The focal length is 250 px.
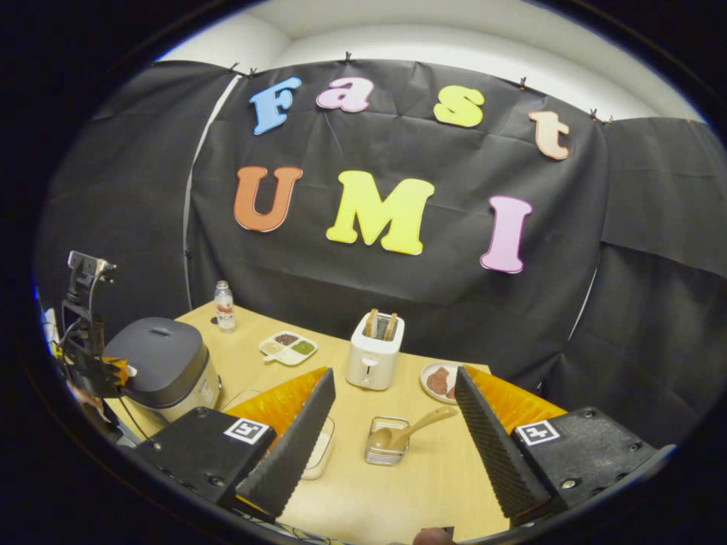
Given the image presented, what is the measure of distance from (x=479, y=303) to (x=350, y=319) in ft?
1.67

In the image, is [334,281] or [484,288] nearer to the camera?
[484,288]

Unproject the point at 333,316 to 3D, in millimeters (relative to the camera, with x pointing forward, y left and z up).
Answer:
(968, 123, -197)

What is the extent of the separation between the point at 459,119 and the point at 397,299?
869 millimetres

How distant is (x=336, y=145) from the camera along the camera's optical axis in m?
0.86

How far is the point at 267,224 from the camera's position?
3.087 feet

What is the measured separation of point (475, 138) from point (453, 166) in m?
0.17

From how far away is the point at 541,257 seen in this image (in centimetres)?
74.3

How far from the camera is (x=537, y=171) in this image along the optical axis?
70.2 centimetres

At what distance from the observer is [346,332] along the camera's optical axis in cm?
97.0

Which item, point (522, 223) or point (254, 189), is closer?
point (522, 223)

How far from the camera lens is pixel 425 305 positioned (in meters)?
0.88

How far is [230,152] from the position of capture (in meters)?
0.88

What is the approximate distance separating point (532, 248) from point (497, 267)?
16.7 cm

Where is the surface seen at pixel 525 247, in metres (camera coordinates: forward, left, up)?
(0.755, -0.594, 0.111)

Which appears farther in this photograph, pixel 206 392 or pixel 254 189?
pixel 254 189

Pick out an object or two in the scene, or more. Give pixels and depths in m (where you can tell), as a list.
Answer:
- bottle (224, 306): 0.718 m
- wire chopstick holder (385, 459)
- wooden table (422, 477)
- rice cooker (160, 367)
- white toaster (375, 352): 0.562 m

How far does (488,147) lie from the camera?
2.432ft
